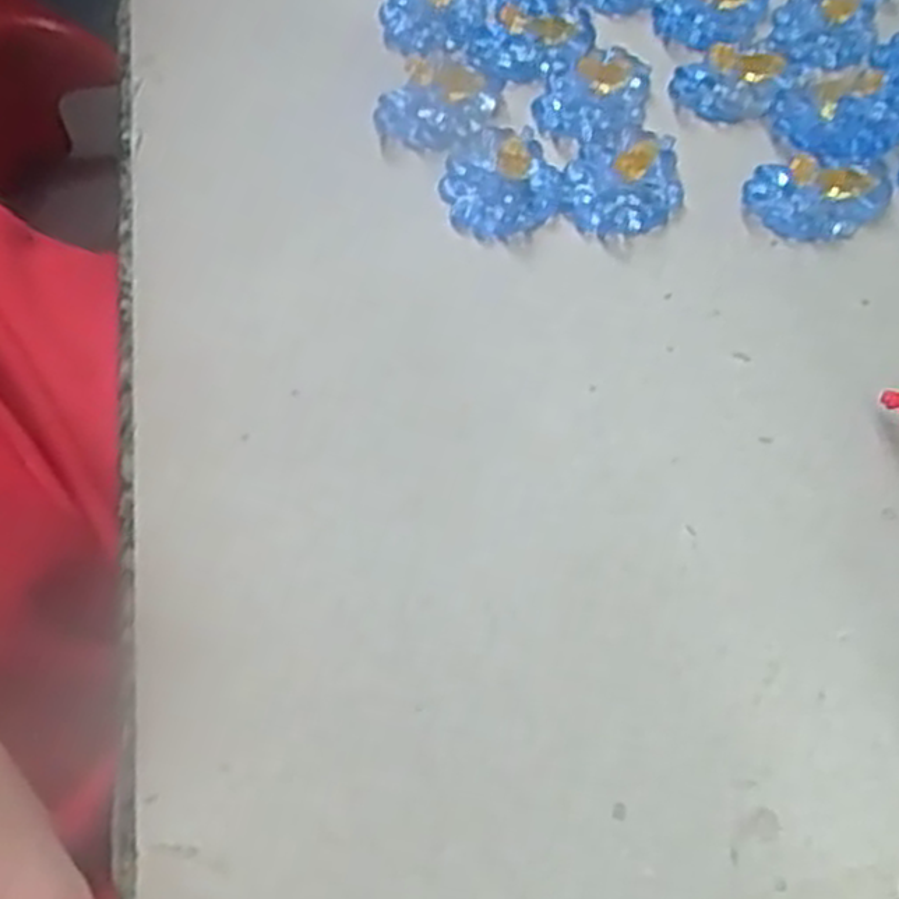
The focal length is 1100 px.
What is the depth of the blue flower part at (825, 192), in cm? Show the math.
Endpoints: (742, 187), (888, 204)
Actual size ~ 3.7 cm
Apparent size = sqrt((888 - 742)**2 + (204 - 187)**2) = 147 px
Distance = focal length * actual size / apparent size = 1100 * 3.7 / 147 = 27.7 cm
